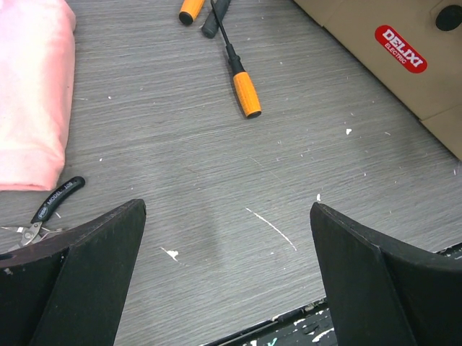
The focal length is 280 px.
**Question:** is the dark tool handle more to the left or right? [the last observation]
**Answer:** Left.

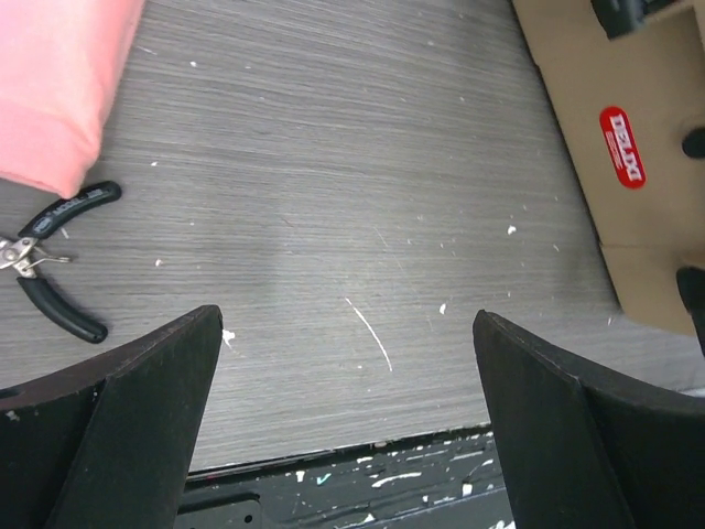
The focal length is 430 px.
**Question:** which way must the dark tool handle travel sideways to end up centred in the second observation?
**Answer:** Right.

